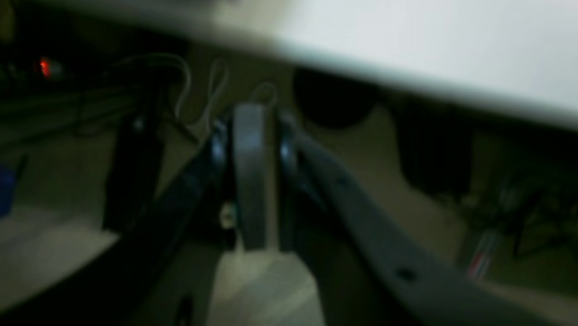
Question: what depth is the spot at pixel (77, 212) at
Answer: 86.7 cm

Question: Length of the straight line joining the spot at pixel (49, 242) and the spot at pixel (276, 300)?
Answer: 65.6 cm

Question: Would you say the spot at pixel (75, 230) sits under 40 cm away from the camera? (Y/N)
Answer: N

